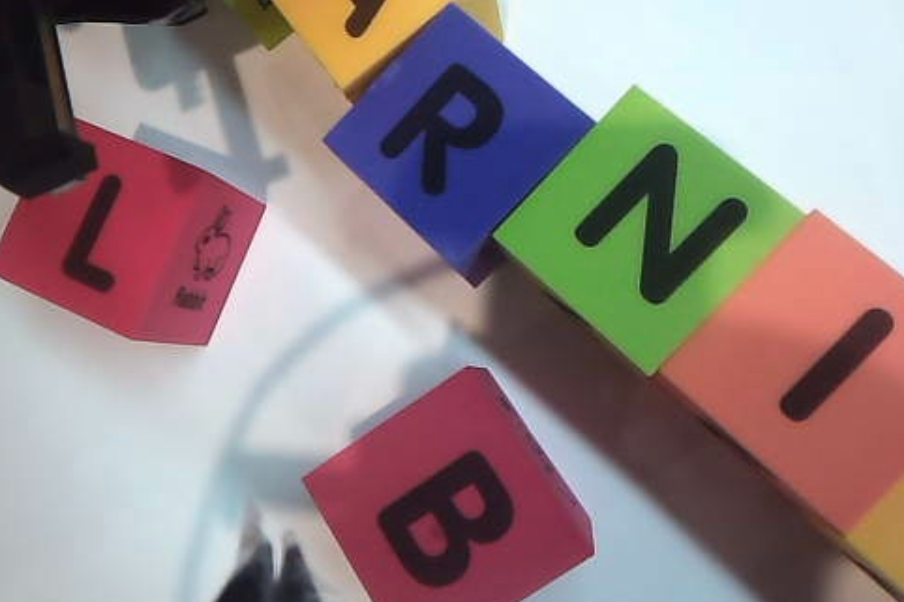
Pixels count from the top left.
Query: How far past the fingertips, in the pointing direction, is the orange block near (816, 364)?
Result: 0.086 metres
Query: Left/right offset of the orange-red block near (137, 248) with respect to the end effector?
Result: left by 0.053 metres
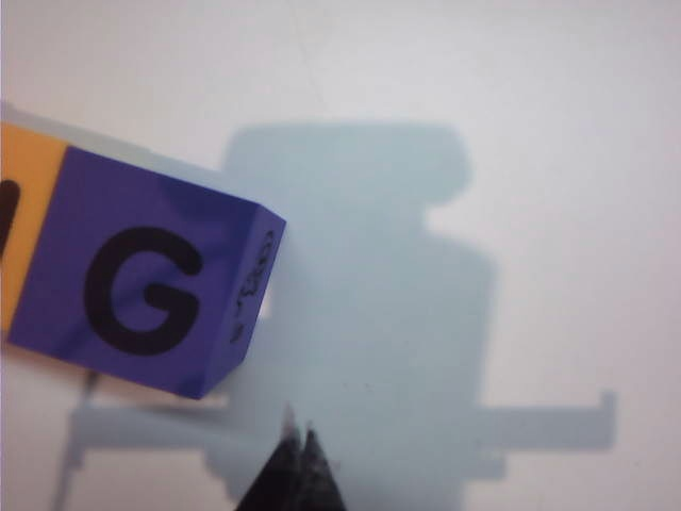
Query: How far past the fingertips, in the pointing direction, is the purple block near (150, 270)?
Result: 0.039 metres
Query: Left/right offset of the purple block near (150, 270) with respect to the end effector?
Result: left by 0.041 metres
